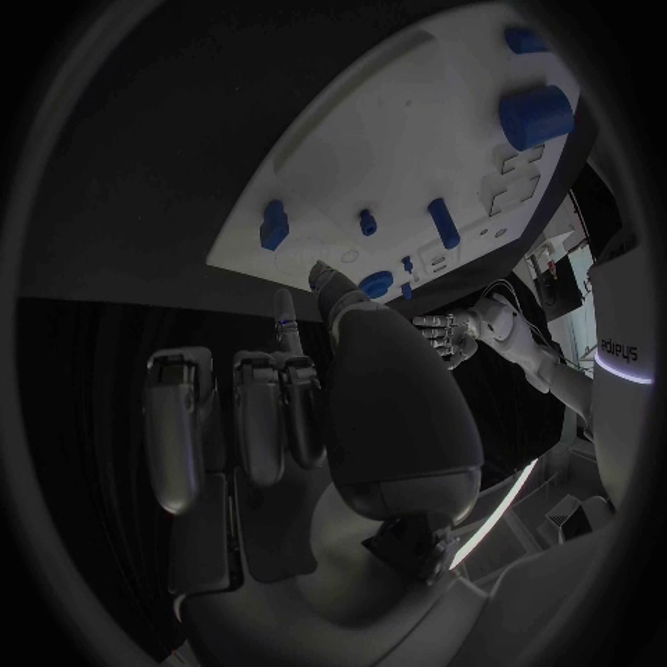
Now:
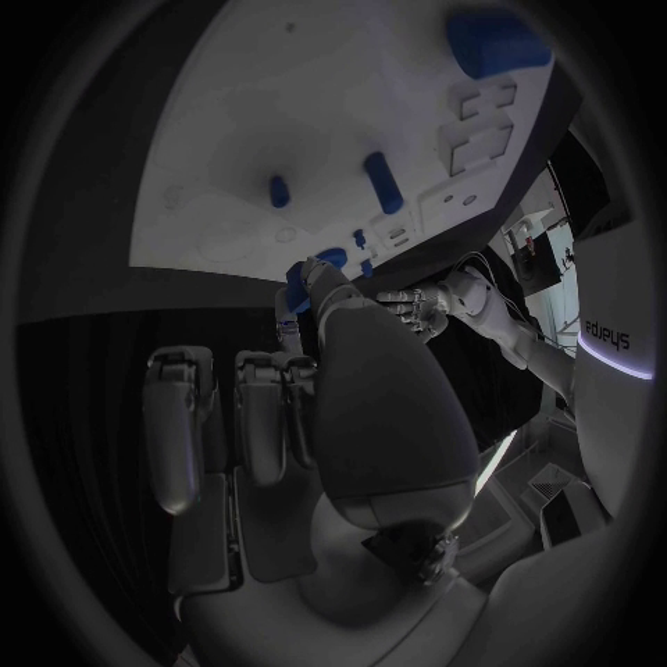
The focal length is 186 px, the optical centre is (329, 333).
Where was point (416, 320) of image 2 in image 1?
[447, 344]
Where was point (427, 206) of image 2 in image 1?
[466, 238]
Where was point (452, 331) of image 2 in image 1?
[478, 356]
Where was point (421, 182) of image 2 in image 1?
[463, 219]
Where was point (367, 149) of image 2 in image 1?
[432, 195]
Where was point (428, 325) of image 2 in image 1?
[459, 349]
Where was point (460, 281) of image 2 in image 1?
[489, 308]
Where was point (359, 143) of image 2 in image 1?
[428, 191]
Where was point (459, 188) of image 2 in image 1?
[493, 223]
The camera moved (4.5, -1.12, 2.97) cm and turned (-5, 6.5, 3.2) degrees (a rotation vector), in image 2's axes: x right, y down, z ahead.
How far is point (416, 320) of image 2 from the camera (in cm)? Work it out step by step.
Same point in image 1: (447, 344)
Lens distortion: too large to triangulate
Estimated depth ≈ 39.6 cm
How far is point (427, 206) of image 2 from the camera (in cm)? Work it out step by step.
Same point in image 1: (466, 238)
Lens distortion: too large to triangulate
Estimated depth ≈ 20.4 cm
